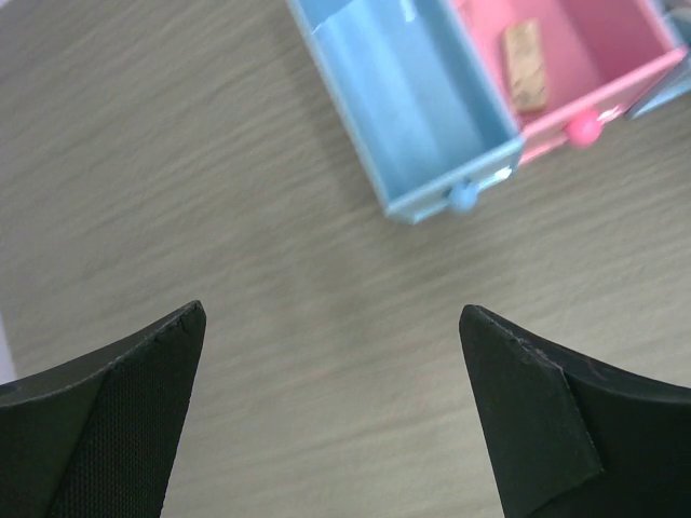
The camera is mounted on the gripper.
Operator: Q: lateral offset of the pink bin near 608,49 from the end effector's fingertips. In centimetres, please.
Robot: right by 15 centimetres
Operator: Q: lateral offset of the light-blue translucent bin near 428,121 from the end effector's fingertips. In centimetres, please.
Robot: right by 6 centimetres
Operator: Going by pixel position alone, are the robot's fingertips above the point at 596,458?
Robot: yes
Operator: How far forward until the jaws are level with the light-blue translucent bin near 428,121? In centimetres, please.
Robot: 17 centimetres
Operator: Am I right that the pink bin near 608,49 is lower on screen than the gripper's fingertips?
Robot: no
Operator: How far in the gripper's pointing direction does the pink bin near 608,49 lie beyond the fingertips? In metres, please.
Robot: 0.16 metres
